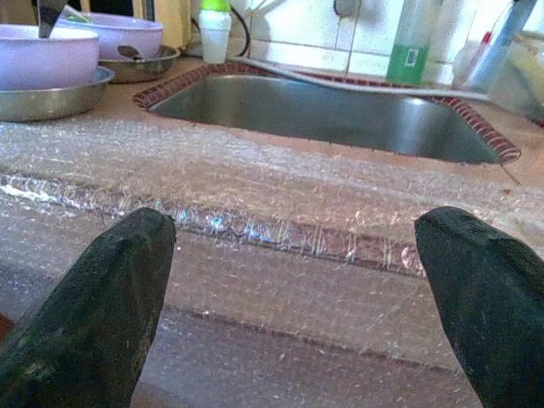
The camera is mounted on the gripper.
From where the picture was taken, point x=463, y=167 is about 32 centimeters away.
The distance between the camera and point x=503, y=397 comes out to 7 centimeters.
The camera is separated from point x=151, y=100 by 44 centimeters.
Behind point x=154, y=318, at a greater camera distance, sits point x=346, y=302, by 13 centimeters.
The picture puts point x=373, y=303 at a depth of 21 centimeters.
Seen from the camera, point x=7, y=104 lies at a depth of 29 centimeters.
